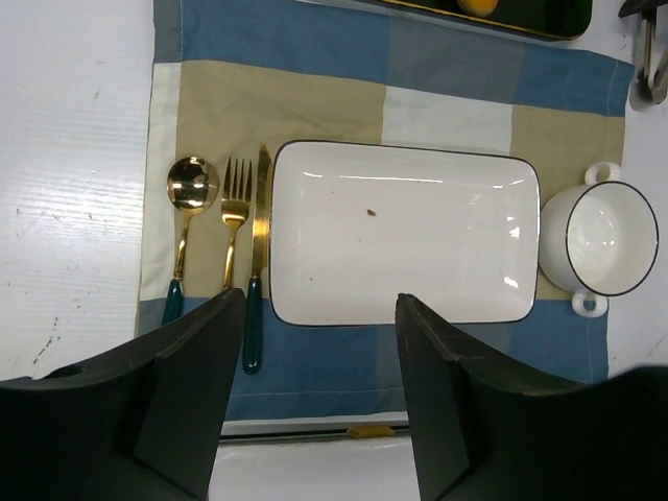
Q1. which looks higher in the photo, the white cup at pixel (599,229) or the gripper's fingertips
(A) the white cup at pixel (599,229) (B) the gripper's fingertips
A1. (A) the white cup at pixel (599,229)

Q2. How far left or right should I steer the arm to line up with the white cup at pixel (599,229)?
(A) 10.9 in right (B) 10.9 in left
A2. (A) 10.9 in right

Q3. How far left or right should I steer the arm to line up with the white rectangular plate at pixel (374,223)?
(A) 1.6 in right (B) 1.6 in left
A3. (A) 1.6 in right

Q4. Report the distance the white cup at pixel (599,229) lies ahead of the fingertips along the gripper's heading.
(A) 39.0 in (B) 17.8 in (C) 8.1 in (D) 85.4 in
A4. (C) 8.1 in

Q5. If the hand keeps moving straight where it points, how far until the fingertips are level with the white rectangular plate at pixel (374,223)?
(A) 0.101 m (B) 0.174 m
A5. (B) 0.174 m

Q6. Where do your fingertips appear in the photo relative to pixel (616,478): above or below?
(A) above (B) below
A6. (A) above

